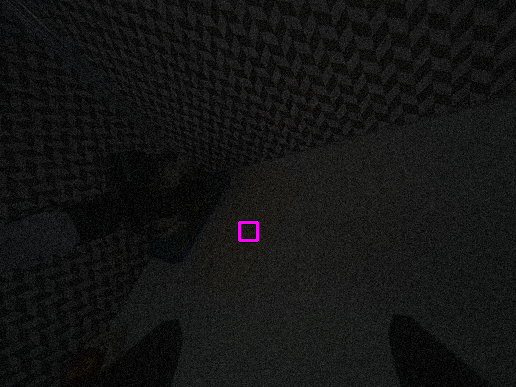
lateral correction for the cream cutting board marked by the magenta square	Left
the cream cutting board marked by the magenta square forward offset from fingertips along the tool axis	0.31 metres
